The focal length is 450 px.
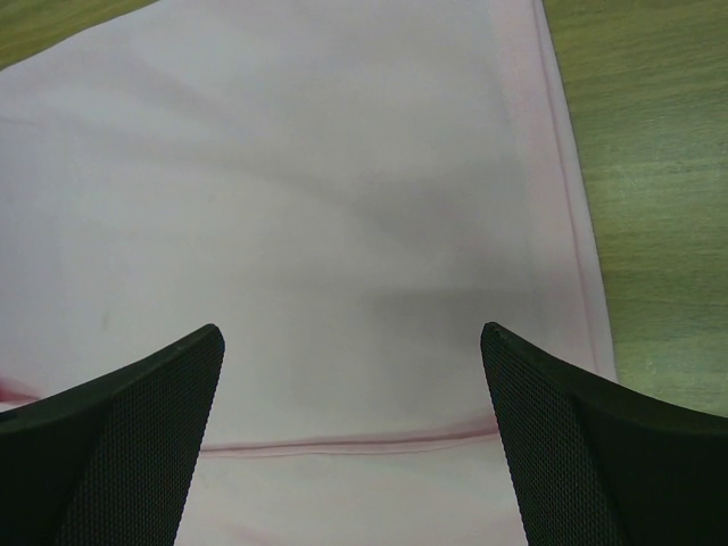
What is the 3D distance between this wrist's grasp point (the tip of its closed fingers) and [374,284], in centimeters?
7.2

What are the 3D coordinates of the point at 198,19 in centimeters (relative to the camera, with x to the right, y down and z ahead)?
(-8.9, -13.4, 23.2)

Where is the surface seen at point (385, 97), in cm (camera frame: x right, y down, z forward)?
(0.8, -8.1, 20.3)

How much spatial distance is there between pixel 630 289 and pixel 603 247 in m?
0.02

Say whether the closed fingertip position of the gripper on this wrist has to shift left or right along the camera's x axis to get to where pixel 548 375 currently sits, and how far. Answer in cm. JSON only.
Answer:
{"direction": "right", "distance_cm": 4.5}

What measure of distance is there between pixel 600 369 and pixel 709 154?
0.302 feet

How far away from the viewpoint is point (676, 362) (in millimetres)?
176

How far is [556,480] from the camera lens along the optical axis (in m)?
0.09

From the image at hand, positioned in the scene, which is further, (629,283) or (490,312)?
(490,312)

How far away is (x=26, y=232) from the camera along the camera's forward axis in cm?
31.0

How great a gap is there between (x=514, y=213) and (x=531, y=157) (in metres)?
0.02

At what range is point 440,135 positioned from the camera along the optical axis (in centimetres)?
19.6

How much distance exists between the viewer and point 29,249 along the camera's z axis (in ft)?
1.02

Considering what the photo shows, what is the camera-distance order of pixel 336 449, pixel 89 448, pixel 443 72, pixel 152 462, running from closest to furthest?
pixel 89 448
pixel 152 462
pixel 443 72
pixel 336 449

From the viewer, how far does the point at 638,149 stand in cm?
17.0

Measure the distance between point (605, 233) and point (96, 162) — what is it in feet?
0.94

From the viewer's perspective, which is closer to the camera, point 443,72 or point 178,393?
point 178,393

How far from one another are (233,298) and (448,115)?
15.0 centimetres

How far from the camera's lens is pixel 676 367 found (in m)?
0.18

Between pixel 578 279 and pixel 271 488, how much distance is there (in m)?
0.21

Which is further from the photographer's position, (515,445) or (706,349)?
(706,349)

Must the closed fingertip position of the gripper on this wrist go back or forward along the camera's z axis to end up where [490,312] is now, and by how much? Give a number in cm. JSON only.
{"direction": "forward", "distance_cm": 5.1}

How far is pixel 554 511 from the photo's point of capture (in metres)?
0.09

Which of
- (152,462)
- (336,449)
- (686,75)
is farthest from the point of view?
(336,449)

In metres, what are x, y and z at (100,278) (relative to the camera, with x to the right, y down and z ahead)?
(-0.174, 0.002, 0.289)

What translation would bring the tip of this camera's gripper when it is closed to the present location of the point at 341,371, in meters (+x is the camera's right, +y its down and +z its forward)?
(-0.007, 0.031, 0.085)

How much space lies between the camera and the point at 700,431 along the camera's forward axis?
0.184 ft
